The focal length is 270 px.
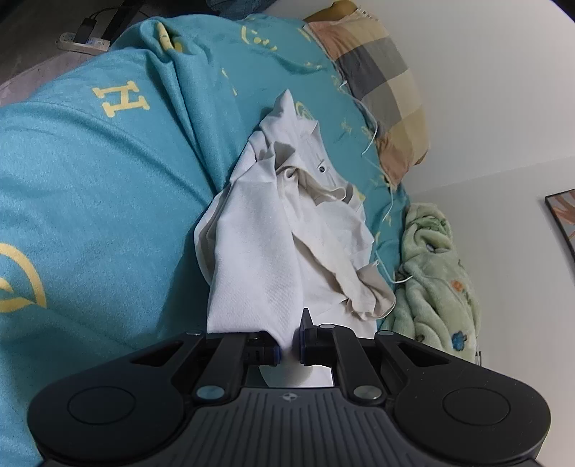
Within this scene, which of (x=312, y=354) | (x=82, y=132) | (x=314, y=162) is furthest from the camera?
(x=314, y=162)

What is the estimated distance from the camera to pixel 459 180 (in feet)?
4.218

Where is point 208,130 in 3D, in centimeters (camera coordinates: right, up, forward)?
(-7.7, 11.2, 22.4)

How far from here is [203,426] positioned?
4.7 cm

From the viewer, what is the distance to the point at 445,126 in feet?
3.562

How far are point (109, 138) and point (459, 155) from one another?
1.528 meters

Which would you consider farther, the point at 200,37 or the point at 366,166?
the point at 366,166

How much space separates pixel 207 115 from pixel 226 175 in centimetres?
6.3

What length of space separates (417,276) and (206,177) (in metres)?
0.632

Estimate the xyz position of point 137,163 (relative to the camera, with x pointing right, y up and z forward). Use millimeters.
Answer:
(-119, 68, 177)

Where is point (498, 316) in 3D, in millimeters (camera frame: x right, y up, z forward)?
(794, -248, 770)

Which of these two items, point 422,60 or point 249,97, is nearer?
point 249,97

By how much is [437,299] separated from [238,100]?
0.606 metres

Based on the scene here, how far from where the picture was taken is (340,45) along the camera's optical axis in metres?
0.708

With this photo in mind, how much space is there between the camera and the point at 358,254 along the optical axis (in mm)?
424

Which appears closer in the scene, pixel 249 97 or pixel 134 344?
pixel 134 344

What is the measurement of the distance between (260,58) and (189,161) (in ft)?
0.931

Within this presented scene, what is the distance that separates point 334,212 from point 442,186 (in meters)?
1.316

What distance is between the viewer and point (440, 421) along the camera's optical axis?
44mm

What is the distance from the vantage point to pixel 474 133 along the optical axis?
105.0 cm

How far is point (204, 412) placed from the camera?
5.1 centimetres

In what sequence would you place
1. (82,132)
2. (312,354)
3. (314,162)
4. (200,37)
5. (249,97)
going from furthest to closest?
(314,162), (249,97), (200,37), (82,132), (312,354)

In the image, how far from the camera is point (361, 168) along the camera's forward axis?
0.668 metres
